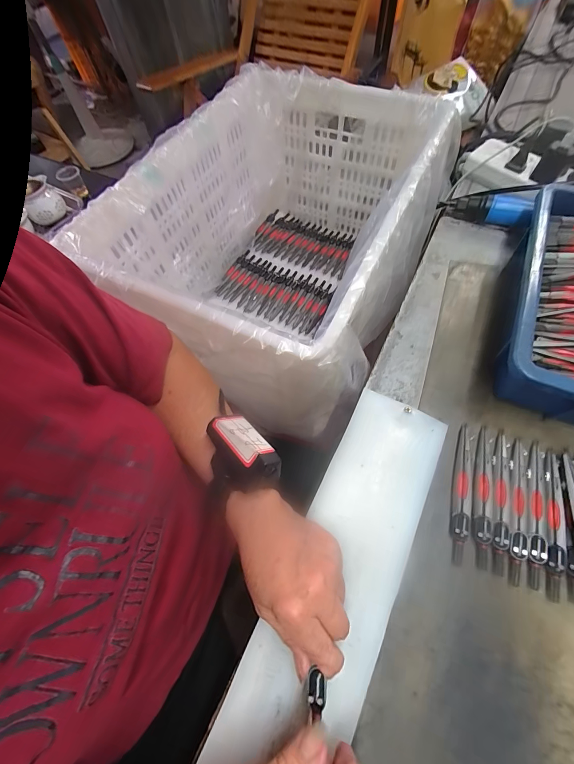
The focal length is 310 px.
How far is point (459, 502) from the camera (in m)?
0.293
